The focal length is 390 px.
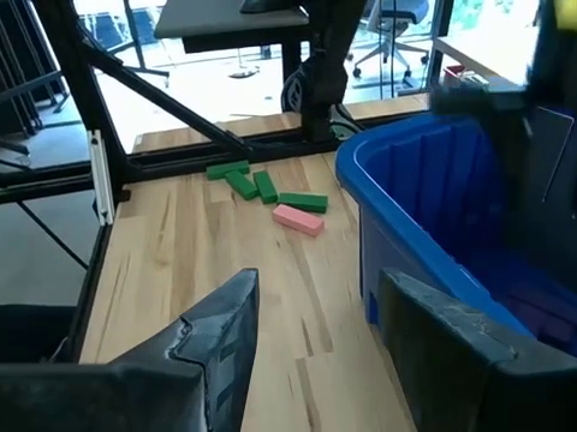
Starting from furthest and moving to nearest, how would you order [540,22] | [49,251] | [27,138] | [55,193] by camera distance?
[27,138], [49,251], [55,193], [540,22]

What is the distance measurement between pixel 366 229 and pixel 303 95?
371mm

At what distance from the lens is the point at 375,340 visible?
41.7 centimetres

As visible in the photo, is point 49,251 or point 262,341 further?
point 49,251

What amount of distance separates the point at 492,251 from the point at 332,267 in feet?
0.66

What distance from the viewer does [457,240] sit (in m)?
0.47

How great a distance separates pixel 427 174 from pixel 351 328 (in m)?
0.18

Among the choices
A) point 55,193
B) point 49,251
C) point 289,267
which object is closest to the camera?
point 289,267

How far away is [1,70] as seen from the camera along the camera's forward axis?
2.25 m

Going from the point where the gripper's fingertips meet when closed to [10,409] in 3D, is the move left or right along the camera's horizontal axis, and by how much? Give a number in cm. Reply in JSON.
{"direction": "left", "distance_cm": 3.5}

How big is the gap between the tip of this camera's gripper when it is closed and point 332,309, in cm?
35.7

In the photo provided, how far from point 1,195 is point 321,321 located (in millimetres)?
600

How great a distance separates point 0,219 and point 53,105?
1.29m

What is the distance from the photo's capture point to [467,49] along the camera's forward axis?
101.8 centimetres

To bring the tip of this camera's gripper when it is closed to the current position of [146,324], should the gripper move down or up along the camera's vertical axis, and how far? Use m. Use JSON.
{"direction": "down", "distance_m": 0.108}

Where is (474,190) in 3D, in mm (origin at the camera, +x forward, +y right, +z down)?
(426, 204, -28)

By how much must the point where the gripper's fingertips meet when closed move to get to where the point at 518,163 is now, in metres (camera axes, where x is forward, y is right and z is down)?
(0.191, 0.168, -0.059)

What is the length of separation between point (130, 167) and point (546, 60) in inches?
23.68

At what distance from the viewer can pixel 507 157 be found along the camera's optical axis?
0.967 ft

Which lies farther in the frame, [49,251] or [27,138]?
[27,138]

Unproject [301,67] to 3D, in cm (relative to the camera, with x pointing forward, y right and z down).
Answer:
(63.7, 2.1, -24.4)

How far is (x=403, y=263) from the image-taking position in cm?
29.4

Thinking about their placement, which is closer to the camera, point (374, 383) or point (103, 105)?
point (374, 383)

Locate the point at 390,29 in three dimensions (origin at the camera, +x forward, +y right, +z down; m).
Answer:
(2.885, 0.755, -1.392)

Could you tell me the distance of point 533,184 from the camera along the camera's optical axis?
0.42 metres

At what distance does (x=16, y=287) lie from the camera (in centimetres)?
152.1

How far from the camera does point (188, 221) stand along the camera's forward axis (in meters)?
0.59
